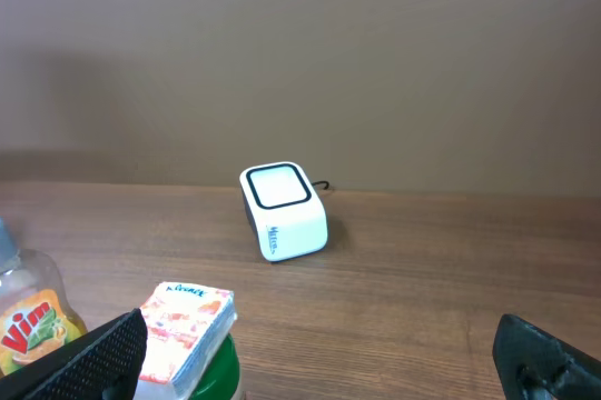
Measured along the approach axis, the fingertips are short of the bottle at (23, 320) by 10.6 centimetres.
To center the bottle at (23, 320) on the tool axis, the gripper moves 19.4 centimetres to the left and 9.8 centimetres down.
